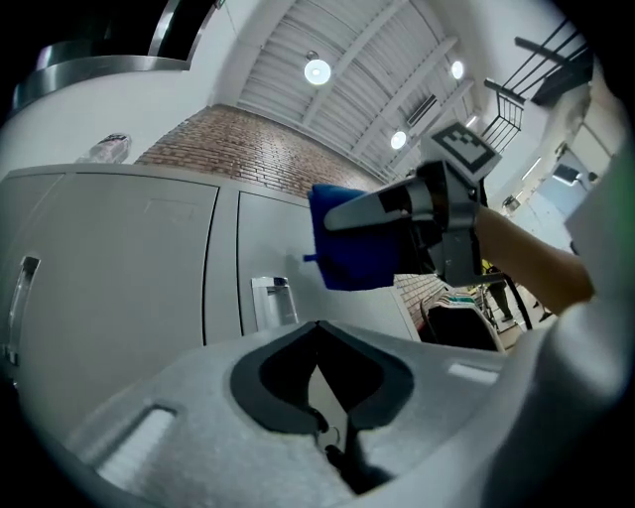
I'm wondering how far the cloth at (357, 248) is from the handle at (273, 300). Use centimeters.
9.9
I'm wondering how far the surface at (363, 174) is from the surface at (290, 222). Use centimeters.
412.9
I'm wondering how far the surface at (188, 258) is from the surface at (324, 180). Use centimeters.
184.0
